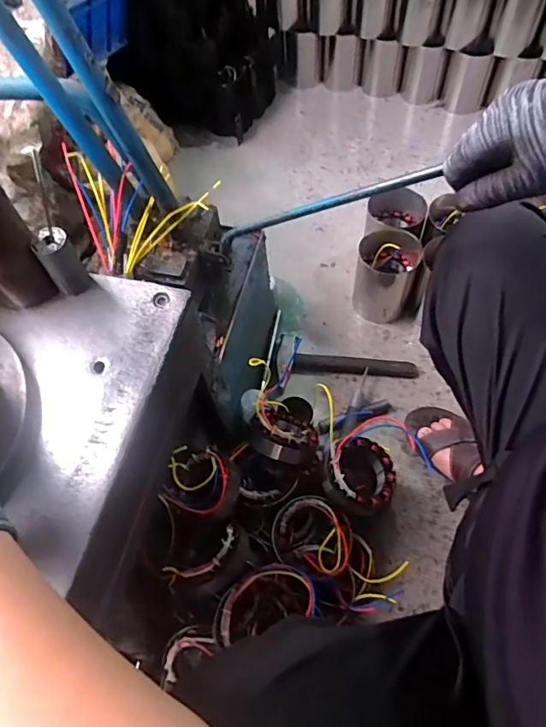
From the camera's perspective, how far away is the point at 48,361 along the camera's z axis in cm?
53.0

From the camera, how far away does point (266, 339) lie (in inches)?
40.16

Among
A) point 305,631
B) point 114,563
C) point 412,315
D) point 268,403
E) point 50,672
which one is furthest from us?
point 412,315

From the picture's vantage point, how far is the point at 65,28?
471mm

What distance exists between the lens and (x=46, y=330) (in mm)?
551

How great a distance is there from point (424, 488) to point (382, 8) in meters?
1.206

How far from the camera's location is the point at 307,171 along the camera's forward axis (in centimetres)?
132.6

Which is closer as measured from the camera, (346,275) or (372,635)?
(372,635)

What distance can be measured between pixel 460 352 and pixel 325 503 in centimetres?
31.4

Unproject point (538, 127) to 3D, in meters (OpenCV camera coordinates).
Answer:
(0.198, -0.176, 0.367)

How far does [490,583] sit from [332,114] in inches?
56.20

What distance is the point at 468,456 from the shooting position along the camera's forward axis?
824 mm

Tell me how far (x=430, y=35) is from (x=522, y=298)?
1121mm

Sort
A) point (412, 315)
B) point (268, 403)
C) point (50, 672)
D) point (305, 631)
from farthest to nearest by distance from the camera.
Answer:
point (412, 315) > point (268, 403) > point (305, 631) > point (50, 672)

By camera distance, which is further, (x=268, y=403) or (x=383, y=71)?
(x=383, y=71)

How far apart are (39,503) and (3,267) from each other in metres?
0.248

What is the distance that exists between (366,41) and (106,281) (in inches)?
47.36

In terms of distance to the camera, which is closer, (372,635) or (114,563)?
(372,635)

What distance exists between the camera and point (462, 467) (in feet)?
2.700

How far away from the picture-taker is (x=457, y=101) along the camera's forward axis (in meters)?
1.404

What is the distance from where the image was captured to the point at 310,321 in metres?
1.067

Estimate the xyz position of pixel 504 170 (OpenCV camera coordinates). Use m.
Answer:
(0.184, -0.153, 0.392)

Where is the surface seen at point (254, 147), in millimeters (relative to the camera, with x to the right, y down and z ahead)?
(-51, -597, 1364)
